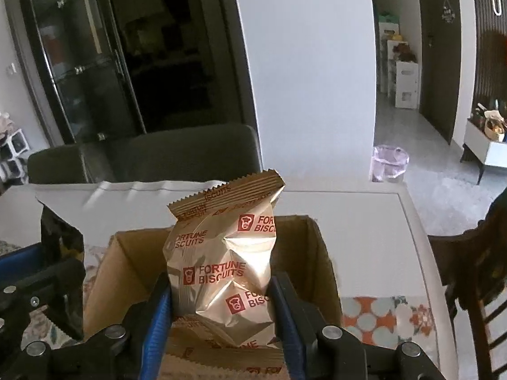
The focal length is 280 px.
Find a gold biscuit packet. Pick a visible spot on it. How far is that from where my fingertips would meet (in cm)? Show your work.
Where the fingertips would meet: pixel (225, 281), depth ≈ 12.9 cm
Gold biscuit packet: pixel (222, 237), depth ≈ 10.3 cm
Ahead = object depth - fingertip depth = 10.3 - 12.9 = -2.6 cm
Right of the fingertips ≈ -0.1 cm
Down from the fingertips ≈ -2.5 cm
Total distance = √(ahead² + right² + down²) = √((-2.6)² + (-0.1)² + (-2.5)²) = 3.6 cm
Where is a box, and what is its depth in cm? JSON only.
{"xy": [132, 264], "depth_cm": 33.8}
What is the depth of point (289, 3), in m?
0.915
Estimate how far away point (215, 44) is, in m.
1.275
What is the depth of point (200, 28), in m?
1.292
